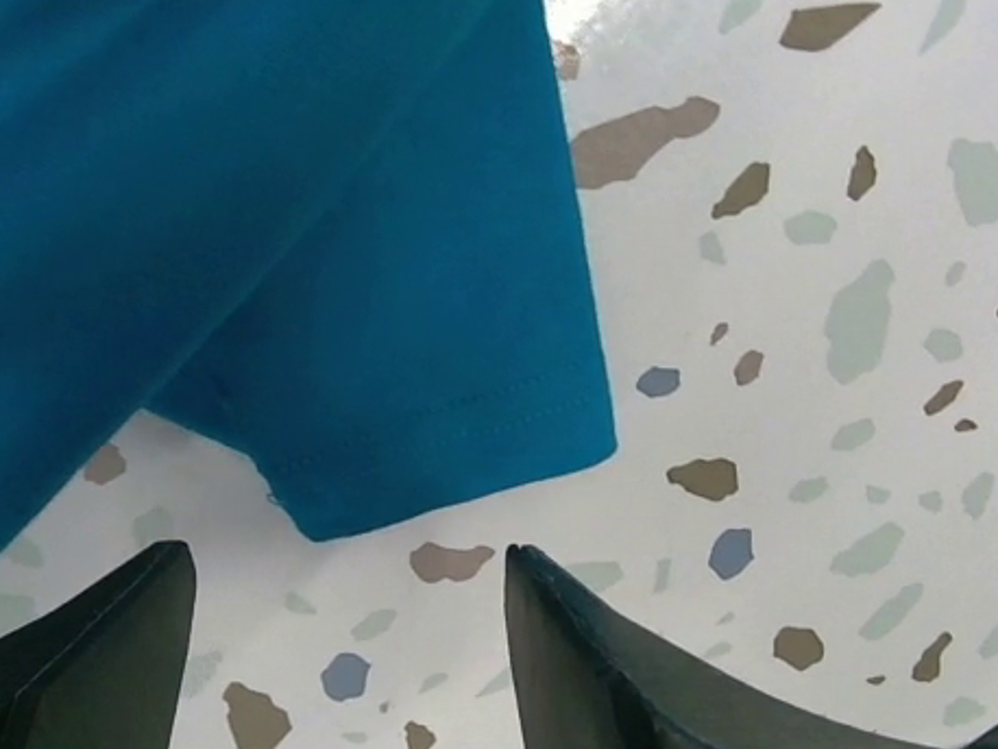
**Question:** Side of the teal-blue t-shirt at 46,162 with respect to the end effector: left or right?
**Answer:** left

**Question:** how far do the fingers have to go forward to get to the teal-blue t-shirt at 46,162
**Answer:** 3.7 centimetres

